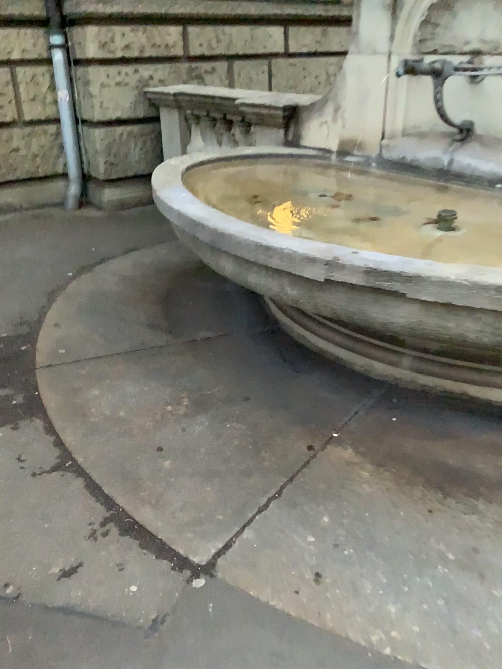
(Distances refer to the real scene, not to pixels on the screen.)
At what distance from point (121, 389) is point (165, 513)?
33.4 inches

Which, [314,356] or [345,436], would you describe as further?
[314,356]

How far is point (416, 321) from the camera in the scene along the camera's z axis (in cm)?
189

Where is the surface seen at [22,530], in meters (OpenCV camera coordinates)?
(-0.75, 0.64, 1.92)

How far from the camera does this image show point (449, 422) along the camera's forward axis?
2.42 metres

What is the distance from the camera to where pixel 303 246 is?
2017 millimetres

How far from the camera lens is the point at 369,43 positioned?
10.6ft

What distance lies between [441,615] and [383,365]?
1243 millimetres

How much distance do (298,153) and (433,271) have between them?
6.78 feet

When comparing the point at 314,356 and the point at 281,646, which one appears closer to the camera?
the point at 281,646

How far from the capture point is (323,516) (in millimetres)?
1947

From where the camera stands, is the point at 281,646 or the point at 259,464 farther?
the point at 259,464

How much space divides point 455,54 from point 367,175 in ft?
2.54

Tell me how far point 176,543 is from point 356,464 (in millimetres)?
730

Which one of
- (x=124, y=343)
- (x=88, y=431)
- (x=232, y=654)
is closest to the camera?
(x=232, y=654)

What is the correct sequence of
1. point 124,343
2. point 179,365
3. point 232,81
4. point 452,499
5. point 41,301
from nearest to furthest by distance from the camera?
point 452,499
point 179,365
point 124,343
point 41,301
point 232,81

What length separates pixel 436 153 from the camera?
10.1ft

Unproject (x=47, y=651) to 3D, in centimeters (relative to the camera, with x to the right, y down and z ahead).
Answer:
(-53, 83, 154)

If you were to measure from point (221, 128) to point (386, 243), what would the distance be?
6.98 ft

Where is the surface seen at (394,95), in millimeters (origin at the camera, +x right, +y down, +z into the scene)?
(790, -1316, 3200)

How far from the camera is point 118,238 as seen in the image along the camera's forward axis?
4756 mm

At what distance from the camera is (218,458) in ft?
7.35

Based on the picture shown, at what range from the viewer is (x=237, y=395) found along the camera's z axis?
8.62ft
